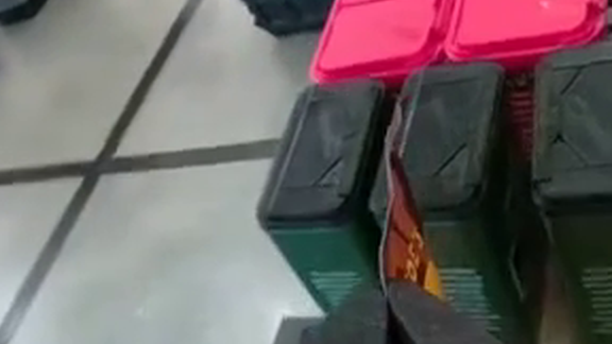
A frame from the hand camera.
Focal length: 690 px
**Question:** does point x=43, y=289 sit closer to the lens than point x=39, y=124 does
Return a boolean.
**Answer:** true

**Question:** Identify whichever of point x=24, y=264 and point x=591, y=190 lies farther from the camera.
**Answer:** point x=24, y=264

**Question:** am i right that point x=141, y=122 is further from camera than point x=326, y=200
Return a boolean.
**Answer:** true

